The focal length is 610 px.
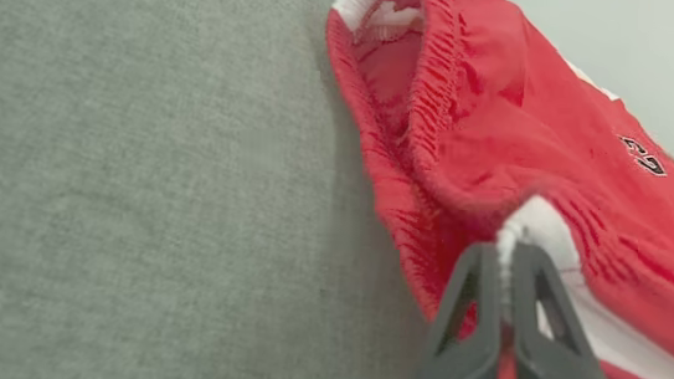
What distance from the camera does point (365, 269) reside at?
0.179 m

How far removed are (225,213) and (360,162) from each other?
5.8 centimetres

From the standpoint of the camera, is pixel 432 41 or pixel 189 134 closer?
pixel 189 134

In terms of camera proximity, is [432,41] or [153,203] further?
[432,41]

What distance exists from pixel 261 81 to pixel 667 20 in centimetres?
52.2

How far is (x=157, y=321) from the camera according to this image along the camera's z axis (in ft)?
0.459

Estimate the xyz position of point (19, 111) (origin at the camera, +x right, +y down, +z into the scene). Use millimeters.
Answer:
(-69, -17, 154)

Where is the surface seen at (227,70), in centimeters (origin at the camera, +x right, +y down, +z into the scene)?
(-3.2, -3.6, 20.0)

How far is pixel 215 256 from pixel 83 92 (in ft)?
0.171

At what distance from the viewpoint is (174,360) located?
0.448ft

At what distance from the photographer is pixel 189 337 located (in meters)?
0.141

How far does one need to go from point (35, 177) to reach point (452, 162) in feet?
0.352

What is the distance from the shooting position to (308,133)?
20.2cm

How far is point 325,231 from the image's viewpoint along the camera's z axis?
0.590 feet

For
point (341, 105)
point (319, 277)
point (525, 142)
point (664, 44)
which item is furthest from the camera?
point (664, 44)

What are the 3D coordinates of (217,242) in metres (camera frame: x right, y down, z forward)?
(-0.028, 0.013, 0.159)

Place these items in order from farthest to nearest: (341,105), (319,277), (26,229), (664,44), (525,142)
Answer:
(664,44), (341,105), (525,142), (319,277), (26,229)

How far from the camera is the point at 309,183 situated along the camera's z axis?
188mm

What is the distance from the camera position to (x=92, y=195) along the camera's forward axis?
5.91 inches

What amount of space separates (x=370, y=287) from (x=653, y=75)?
56.7 centimetres

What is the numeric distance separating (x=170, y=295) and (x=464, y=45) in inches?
5.06

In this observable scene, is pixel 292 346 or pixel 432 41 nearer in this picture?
pixel 292 346

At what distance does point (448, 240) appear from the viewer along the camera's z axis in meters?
0.163
